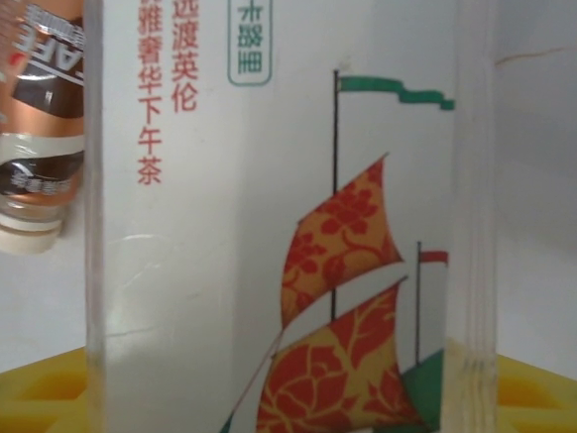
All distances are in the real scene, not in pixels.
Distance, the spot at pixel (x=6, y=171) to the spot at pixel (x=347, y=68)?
~0.181 metres
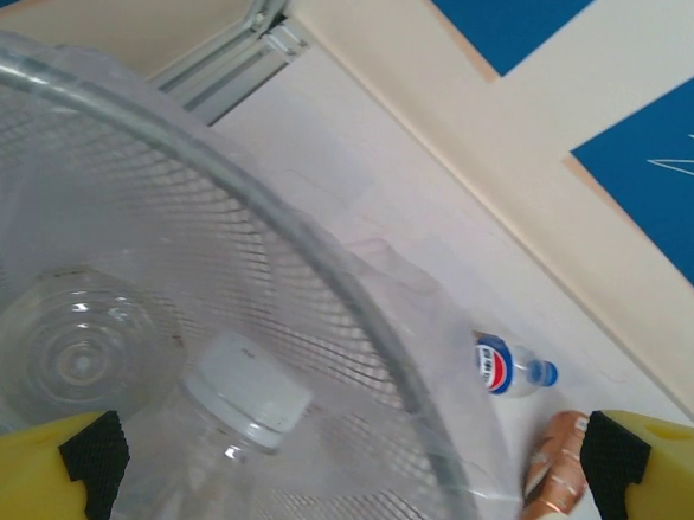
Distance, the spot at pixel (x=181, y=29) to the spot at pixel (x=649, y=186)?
~0.553 metres
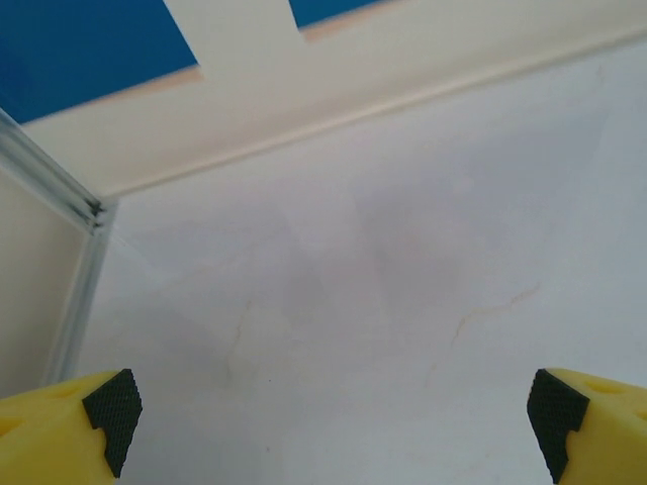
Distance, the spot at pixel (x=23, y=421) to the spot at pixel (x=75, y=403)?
~0.008 metres
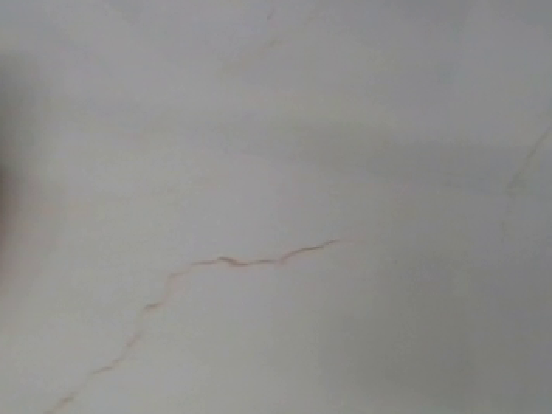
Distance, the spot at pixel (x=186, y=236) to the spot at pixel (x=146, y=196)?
~0.026 metres
